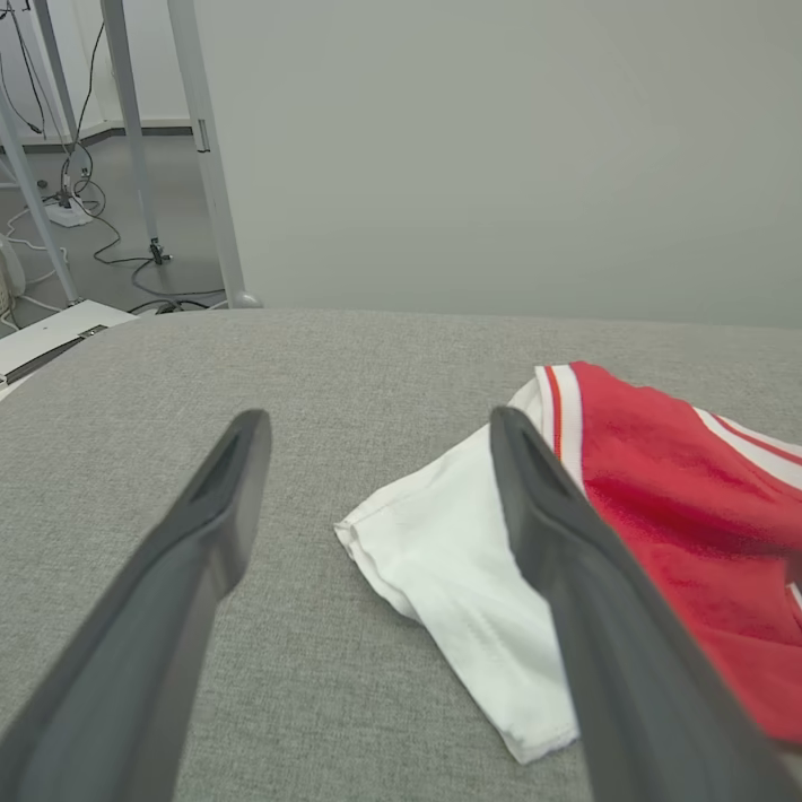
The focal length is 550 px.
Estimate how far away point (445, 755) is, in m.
0.156
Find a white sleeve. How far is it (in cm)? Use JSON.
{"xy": [421, 534], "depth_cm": 20.8}
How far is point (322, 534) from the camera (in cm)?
22.0
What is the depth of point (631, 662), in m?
0.060
